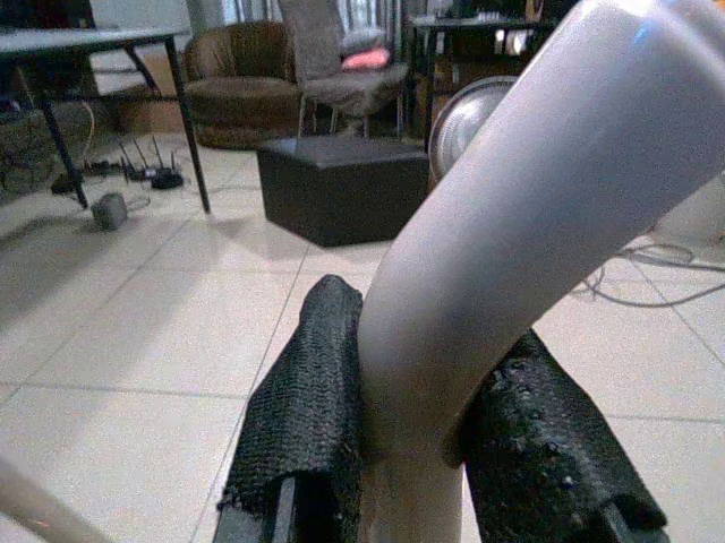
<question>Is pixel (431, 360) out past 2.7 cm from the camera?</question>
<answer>yes</answer>
